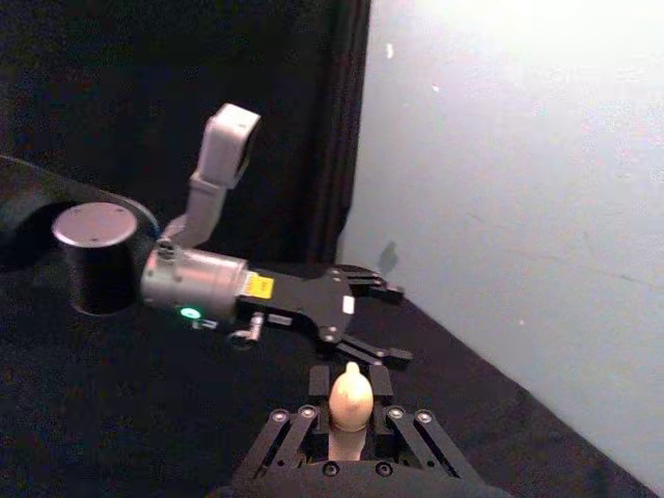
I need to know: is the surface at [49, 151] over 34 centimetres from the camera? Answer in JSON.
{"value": true}
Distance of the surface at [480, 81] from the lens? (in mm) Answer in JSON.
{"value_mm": 600}
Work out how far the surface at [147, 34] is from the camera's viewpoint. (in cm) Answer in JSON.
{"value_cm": 77.2}
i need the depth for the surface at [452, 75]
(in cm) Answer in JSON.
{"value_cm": 66.0}
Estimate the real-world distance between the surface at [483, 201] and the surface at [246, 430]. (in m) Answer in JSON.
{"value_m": 0.438}
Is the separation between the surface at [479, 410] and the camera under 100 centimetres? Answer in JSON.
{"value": true}
